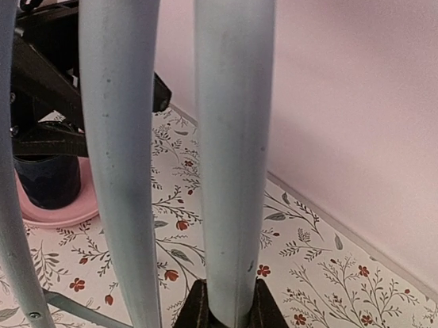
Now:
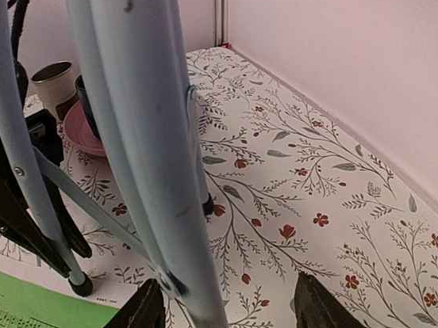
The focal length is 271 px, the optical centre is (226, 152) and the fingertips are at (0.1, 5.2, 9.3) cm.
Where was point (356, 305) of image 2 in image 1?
out of view
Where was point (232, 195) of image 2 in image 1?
[181, 258]
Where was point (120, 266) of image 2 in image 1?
out of view
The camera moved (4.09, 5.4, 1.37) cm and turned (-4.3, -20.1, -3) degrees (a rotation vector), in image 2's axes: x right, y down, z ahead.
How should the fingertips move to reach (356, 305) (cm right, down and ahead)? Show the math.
Match in image 1: out of view, so can't triangulate
Depth ≈ 19.1 cm
Right of the camera ≈ 11.3 cm
Down from the camera ≈ 13.4 cm
Offset = (right, down, depth) - fingertips = (11.3, 13.4, 19.1) - (0.1, 5.2, 9.3) = (11.2, 8.2, 9.8) cm
Between the fingers? no
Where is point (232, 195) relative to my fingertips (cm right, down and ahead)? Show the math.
Match in image 1: (181, 258)
Lens distortion: too large to triangulate
Depth ≈ 29.0 cm
Right of the camera = (x - centre x) × depth / focal length = (232 - 226) × 29.0 / 271 = 0.6 cm
Down from the camera = (y - centre y) × depth / focal length = (195 - 152) × 29.0 / 271 = 4.6 cm
Offset = (right, down, depth) - fingertips = (0.6, 4.6, 29.0) - (0.1, 5.2, 9.3) = (0.5, -0.6, 19.7) cm
Between the fingers? no
